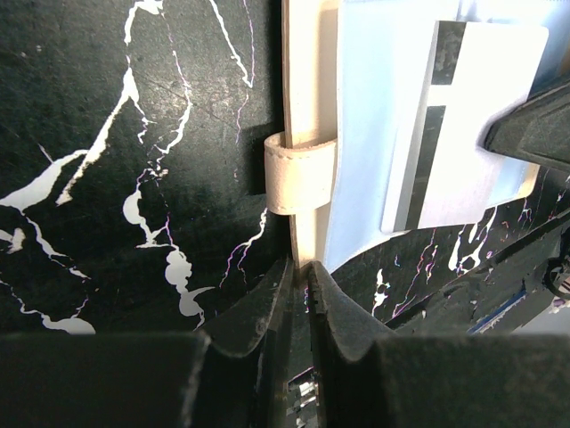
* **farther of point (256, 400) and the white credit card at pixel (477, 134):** The white credit card at pixel (477, 134)
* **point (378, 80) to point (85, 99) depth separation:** 3.3 cm
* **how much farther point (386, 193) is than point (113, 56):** 6.5 cm
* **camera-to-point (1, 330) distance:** 10.2 cm
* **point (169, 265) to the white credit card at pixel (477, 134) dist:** 13.5 cm
